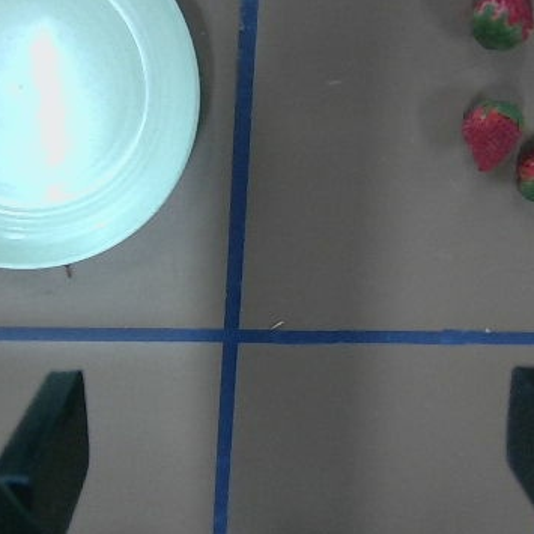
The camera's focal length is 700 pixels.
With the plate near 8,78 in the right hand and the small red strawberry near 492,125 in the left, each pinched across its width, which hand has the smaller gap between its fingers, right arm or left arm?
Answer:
left arm
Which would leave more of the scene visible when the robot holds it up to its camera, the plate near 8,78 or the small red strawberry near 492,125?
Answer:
the small red strawberry
